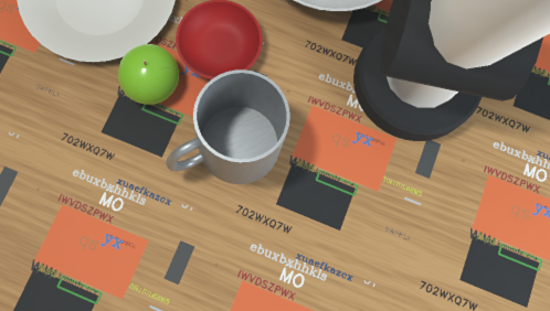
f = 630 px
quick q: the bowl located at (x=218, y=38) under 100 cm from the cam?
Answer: Yes
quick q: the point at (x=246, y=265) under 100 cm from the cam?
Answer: Yes
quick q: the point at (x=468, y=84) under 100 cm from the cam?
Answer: Yes
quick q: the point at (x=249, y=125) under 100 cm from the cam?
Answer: Yes
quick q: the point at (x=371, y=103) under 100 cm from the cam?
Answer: Yes
